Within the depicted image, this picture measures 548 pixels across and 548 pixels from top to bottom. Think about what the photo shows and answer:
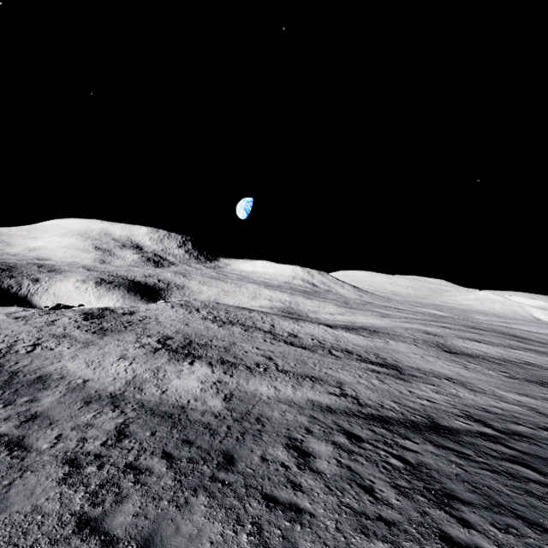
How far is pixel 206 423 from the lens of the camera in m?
11.8

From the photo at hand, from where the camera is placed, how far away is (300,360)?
25828mm

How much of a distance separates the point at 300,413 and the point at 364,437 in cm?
341

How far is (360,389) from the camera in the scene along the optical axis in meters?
19.5

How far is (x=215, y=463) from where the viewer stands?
27.8ft

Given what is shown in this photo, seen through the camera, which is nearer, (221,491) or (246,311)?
(221,491)

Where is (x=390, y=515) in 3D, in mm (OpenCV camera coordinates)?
(2899, 6000, 6797)

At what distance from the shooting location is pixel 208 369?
1997 centimetres

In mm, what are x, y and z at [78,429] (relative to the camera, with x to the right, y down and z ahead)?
(-7297, 5796, 10219)

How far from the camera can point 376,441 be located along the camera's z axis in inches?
450

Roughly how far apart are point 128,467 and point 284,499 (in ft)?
15.0

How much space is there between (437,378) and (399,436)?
55.9 ft

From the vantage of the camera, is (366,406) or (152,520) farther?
(366,406)

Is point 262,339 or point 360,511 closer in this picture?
point 360,511

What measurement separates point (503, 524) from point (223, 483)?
23.6 ft

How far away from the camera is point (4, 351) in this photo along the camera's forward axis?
61.5 ft

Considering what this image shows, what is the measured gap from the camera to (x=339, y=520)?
21.3 feet

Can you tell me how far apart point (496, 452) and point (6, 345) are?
3030 cm

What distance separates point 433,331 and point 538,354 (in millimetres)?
19502

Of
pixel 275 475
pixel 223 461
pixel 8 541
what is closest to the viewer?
pixel 8 541

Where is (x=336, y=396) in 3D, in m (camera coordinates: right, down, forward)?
(4.01, 7.83, 17.47)

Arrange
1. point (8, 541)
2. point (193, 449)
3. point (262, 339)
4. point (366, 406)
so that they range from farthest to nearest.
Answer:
1. point (262, 339)
2. point (366, 406)
3. point (193, 449)
4. point (8, 541)

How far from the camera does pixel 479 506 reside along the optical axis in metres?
7.51
